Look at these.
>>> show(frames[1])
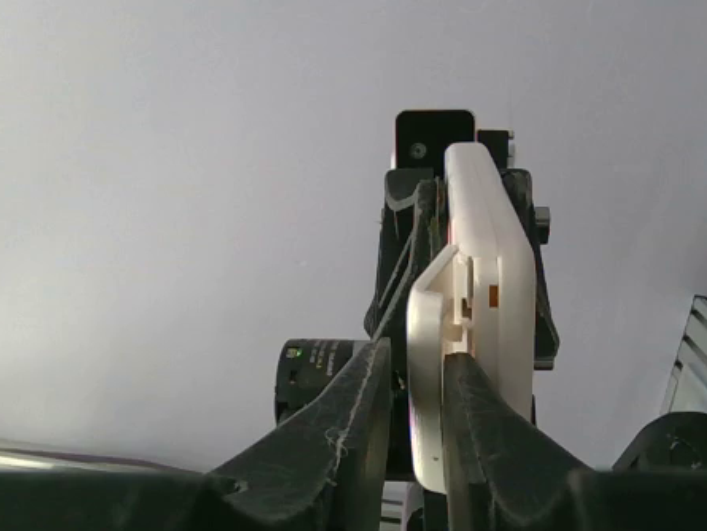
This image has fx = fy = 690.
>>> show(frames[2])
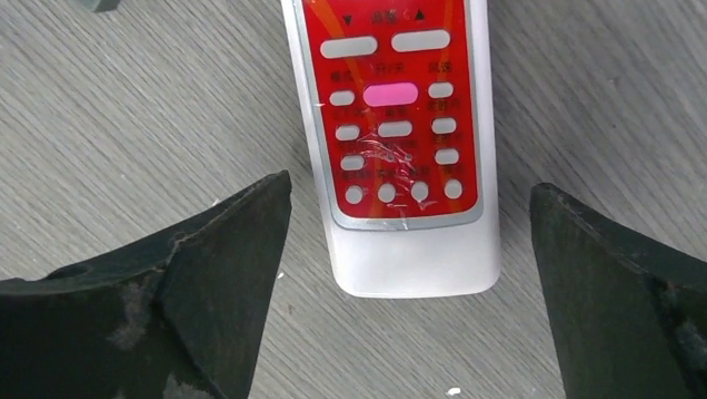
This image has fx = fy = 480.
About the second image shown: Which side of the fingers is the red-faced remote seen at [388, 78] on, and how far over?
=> Left 0.005 m.
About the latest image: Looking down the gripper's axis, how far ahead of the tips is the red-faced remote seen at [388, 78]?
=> 0.011 m.
